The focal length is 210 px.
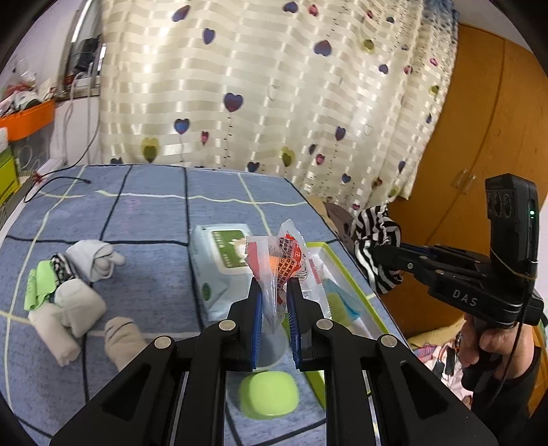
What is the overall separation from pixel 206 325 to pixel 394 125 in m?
0.984

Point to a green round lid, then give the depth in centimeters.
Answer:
[269, 395], 15.1 centimeters

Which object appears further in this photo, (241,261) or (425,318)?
(425,318)

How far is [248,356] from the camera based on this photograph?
68 millimetres

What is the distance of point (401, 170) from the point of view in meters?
0.835

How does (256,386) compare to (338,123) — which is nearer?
(256,386)

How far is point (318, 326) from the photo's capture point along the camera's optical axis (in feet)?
0.252

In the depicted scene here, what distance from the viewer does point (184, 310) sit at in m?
0.247

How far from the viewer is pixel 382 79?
60.5 centimetres

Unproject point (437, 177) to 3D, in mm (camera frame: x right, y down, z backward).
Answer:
(787, -252, -753)

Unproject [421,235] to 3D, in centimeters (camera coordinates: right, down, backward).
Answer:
(73.2, 2.5, -84.8)

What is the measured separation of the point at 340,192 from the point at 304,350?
1.021 metres

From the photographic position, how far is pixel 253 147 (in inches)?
25.84

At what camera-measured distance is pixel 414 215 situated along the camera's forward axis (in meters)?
0.879

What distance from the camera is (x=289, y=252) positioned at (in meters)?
0.130

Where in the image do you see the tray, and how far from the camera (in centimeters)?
[337,267], 39.3 centimeters

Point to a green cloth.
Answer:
[39,285]

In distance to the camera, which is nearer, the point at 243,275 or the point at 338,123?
the point at 243,275

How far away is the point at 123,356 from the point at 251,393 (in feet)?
0.426

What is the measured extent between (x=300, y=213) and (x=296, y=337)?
1.572 feet
